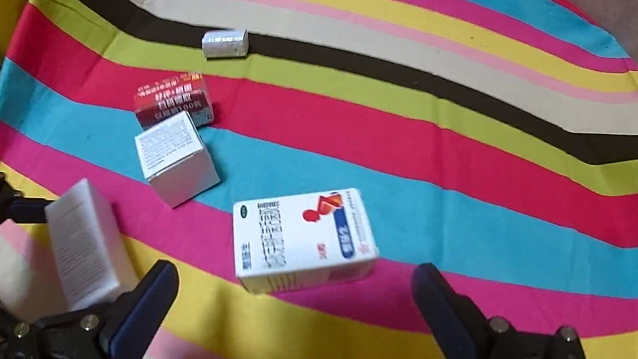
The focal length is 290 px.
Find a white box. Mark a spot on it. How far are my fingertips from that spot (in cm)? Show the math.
Where the fingertips would meet: pixel (298, 259), depth: about 12.9 cm
White box: pixel (313, 239), depth: about 13.1 cm
Forward = object depth - fingertip depth = 13.1 - 12.9 = 0.2 cm
Right of the fingertips: about 0.7 cm
Down from the fingertips: about -0.9 cm
Total distance = sqrt(forward^2 + right^2 + down^2) = sqrt(0.2^2 + 0.7^2 + (-0.9)^2) = 1.2 cm
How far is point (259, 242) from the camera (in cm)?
13.1
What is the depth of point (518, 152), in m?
0.216
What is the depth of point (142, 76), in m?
0.262
